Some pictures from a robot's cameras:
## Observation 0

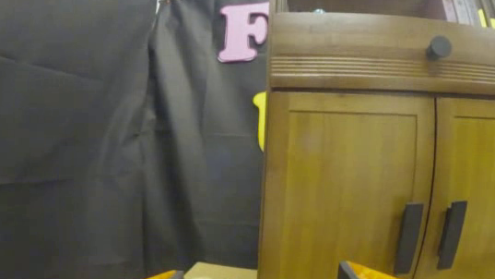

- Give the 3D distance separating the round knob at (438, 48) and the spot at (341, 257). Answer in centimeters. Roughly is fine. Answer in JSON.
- {"result_cm": 36}
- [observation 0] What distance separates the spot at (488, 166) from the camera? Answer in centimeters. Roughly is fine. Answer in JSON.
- {"result_cm": 31}
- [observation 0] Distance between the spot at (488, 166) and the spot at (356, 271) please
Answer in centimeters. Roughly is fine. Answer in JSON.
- {"result_cm": 34}
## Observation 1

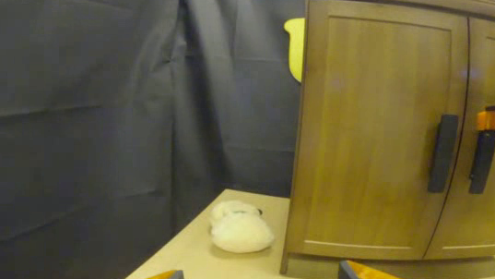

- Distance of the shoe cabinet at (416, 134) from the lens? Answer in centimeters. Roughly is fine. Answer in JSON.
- {"result_cm": 36}
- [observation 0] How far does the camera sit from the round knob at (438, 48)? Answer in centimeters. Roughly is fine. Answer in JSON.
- {"result_cm": 32}
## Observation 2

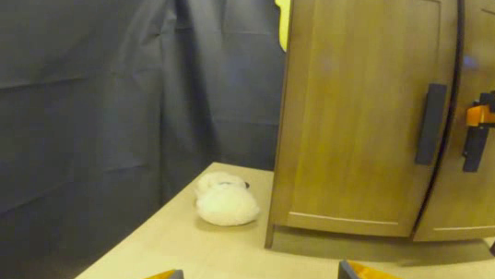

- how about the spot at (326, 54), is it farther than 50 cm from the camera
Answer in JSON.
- {"result": false}
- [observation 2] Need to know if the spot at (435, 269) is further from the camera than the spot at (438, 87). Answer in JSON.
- {"result": true}
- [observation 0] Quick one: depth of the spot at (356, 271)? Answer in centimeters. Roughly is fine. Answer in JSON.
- {"result_cm": 12}
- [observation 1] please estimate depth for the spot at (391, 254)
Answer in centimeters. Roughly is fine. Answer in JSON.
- {"result_cm": 42}
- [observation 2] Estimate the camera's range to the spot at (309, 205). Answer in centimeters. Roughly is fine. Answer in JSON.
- {"result_cm": 44}
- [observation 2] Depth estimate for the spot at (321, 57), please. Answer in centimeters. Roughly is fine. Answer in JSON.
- {"result_cm": 36}
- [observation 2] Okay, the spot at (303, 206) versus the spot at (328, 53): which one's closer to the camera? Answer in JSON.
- {"result": "spot at (328, 53)"}
